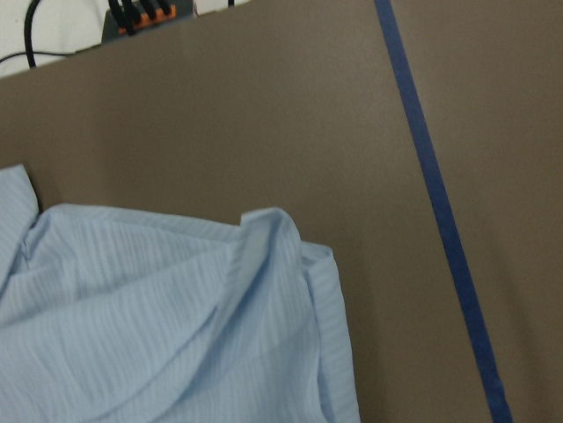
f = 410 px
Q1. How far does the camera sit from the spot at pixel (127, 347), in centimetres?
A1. Somewhere near 25 centimetres.

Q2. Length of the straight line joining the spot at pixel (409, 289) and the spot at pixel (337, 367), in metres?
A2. I'd say 0.06 metres.

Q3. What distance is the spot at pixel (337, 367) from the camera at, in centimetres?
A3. About 22 centimetres.

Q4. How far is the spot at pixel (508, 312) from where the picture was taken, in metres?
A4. The camera is 0.22 metres from the spot at pixel (508, 312).

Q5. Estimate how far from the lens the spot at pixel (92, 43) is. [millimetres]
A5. 429 millimetres.

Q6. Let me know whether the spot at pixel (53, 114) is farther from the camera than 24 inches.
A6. Nope.

